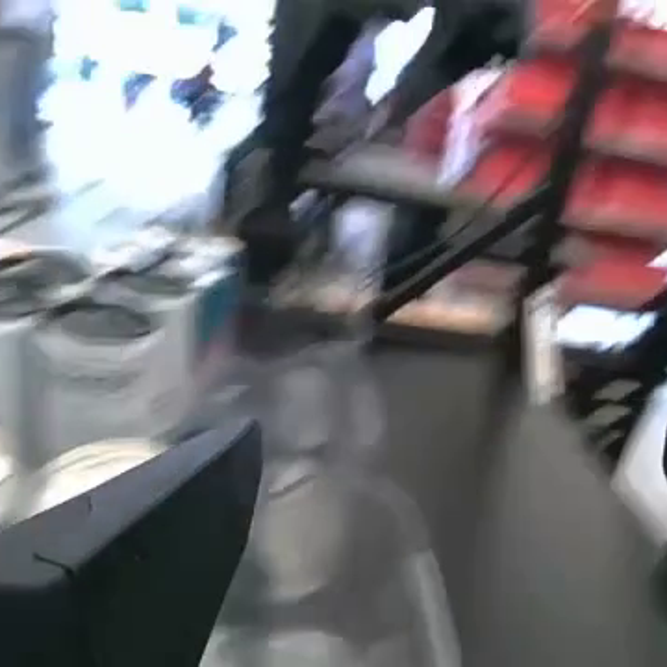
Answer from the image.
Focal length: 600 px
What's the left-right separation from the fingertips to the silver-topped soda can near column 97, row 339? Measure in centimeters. 16.9 centimeters to the left to line up with the silver-topped soda can near column 97, row 339.
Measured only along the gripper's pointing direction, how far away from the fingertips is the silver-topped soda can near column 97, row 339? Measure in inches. Estimated 6.9 inches.
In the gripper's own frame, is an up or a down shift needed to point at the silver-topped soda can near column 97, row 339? In gripper coordinates, the vertical direction toward the silver-topped soda can near column 97, row 339 is down.
